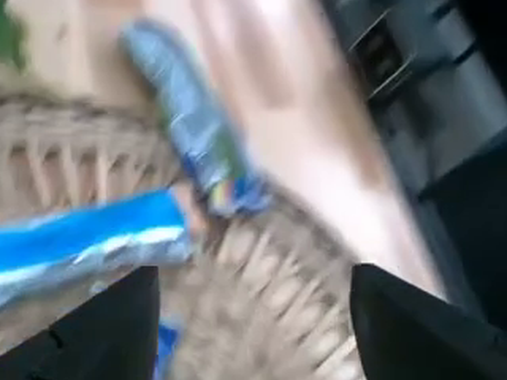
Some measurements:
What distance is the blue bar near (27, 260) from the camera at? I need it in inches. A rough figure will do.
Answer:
8 inches
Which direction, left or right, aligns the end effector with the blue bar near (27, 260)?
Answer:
left
